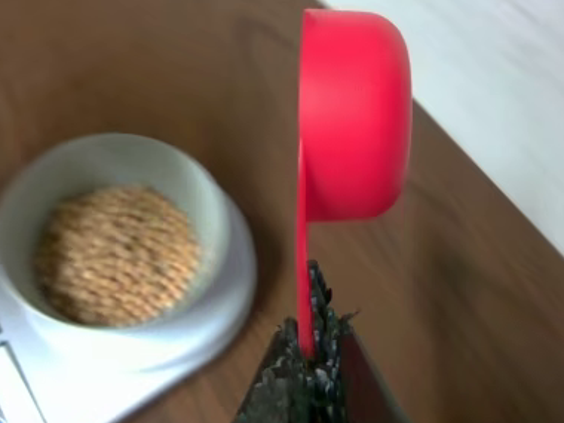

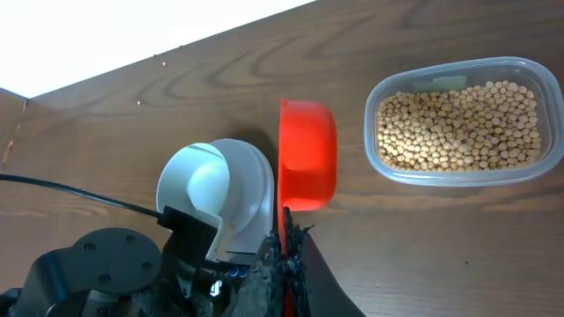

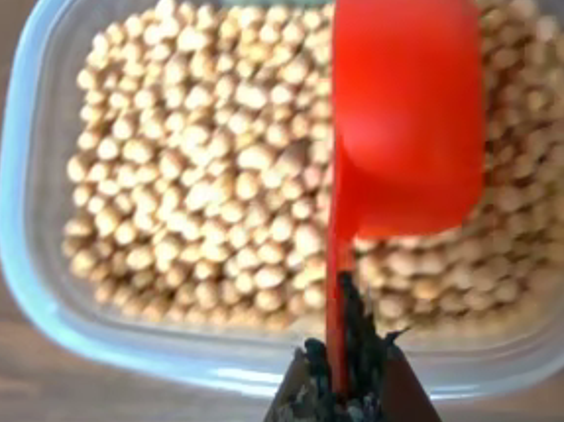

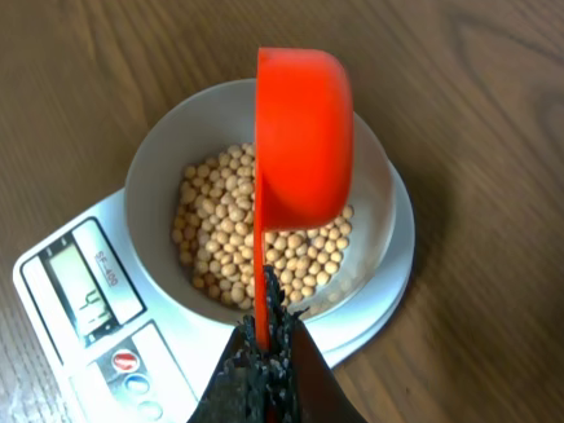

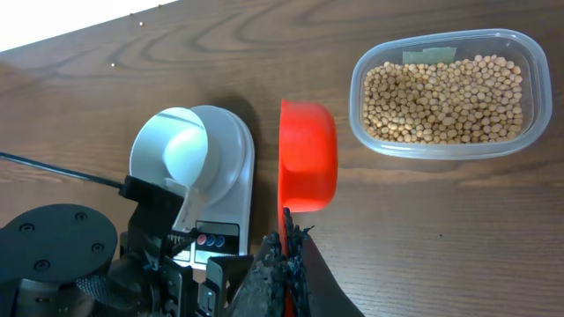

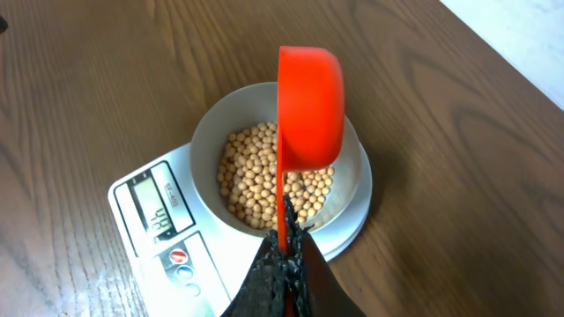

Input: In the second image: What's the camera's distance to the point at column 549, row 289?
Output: 25.6 centimetres
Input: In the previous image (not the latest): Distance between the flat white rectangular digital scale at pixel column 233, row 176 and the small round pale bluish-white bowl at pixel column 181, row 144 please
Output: 9.7 centimetres
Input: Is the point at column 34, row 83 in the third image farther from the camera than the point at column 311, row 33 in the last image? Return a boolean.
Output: False
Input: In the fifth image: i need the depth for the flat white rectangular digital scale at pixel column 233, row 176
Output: 36.0 centimetres
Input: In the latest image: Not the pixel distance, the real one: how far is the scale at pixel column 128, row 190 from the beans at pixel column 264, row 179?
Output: 12.8 centimetres
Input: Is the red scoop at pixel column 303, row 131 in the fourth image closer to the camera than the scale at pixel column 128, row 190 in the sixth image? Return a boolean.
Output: True
